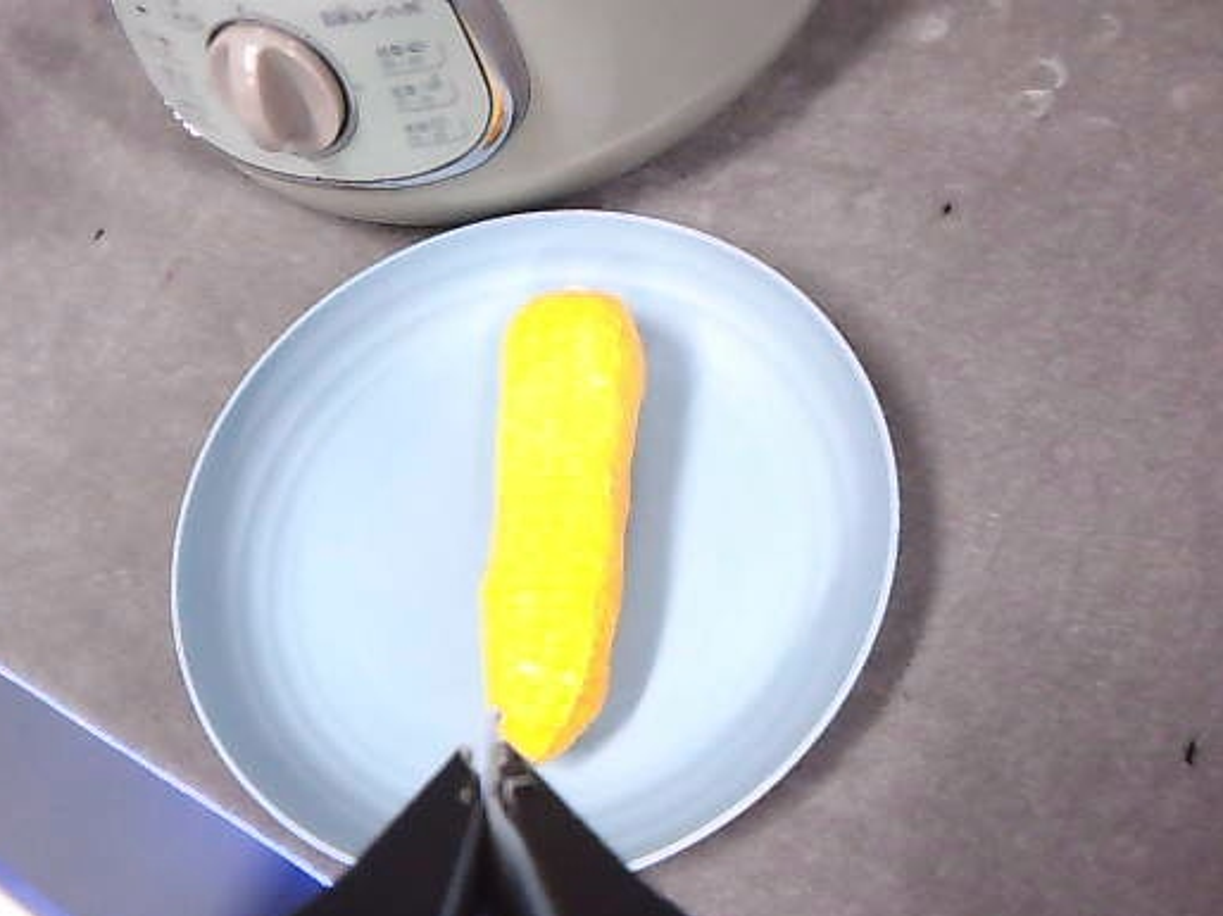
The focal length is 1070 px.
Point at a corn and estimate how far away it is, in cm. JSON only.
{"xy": [572, 355], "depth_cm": 28.5}
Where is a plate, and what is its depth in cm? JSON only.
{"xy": [334, 524], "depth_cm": 32.7}
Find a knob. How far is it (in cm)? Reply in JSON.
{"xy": [274, 82], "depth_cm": 28.2}
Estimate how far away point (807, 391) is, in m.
0.294
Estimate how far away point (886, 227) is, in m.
0.321
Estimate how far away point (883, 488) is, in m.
0.267
